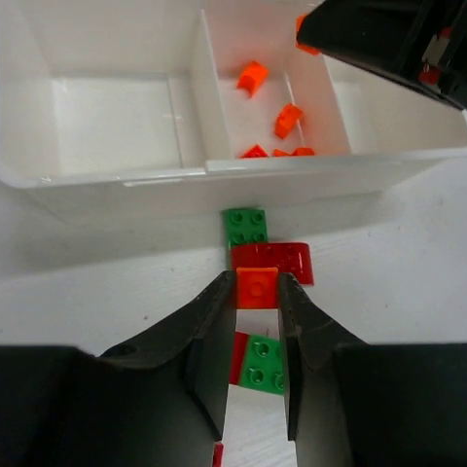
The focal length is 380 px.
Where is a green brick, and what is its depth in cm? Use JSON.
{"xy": [261, 372], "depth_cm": 22.6}
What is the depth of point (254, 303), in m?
0.15
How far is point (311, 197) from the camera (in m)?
0.31
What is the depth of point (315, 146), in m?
0.31
